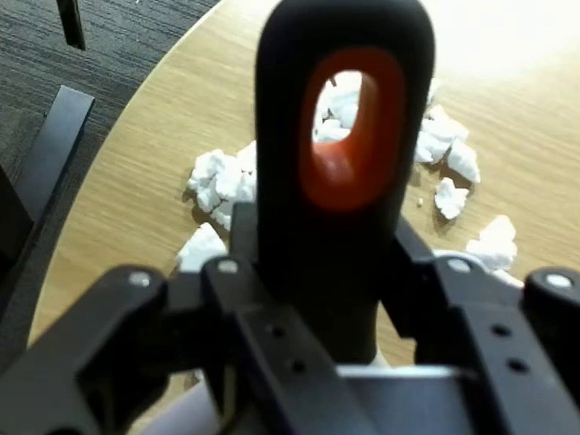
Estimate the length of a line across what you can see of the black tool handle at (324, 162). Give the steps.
Physical size ≈ 3.3 cm
Edge pixels: (258, 149), (407, 180)
Size in pixels = sqrt((407 - 258)^2 + (180 - 149)^2) = 152 px
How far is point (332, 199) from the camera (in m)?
0.124
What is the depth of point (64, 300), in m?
0.368
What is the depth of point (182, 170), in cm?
40.8
